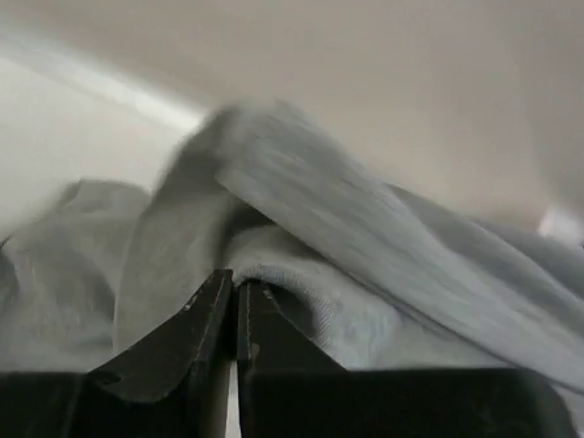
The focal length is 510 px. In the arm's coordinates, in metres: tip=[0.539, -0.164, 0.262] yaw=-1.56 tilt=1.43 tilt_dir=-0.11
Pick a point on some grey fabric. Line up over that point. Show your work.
Grey fabric: pixel (53, 279)
Spot straight below the gripper: (235, 284)
Error right in the image ≈ 0.006 m, after correcting for the viewing angle (in raw pixels, the point is left of the landing spot)
Error up in the image ≈ 0.070 m
Image right, in the arm's axes = (cos(yaw), sin(yaw)) = (cos(-1.56), sin(-1.56)) = (0.011, -1.000)
Image up, in the arm's axes = (-sin(yaw), cos(yaw)) = (1.000, 0.011)
Move = error right × image right + error up × image up = 0.006 × (0.011, -1.000) + 0.070 × (1.000, 0.011) = (0.070, -0.005) m
Target = tip + move = (0.539, -0.164) + (0.070, -0.005) = (0.609, -0.169) m
Length of the move = √(0.070² + (-0.005)²) = 0.070 m
Already lined up (within 0.02 m)? 0.070 ≥ 0.02, so no
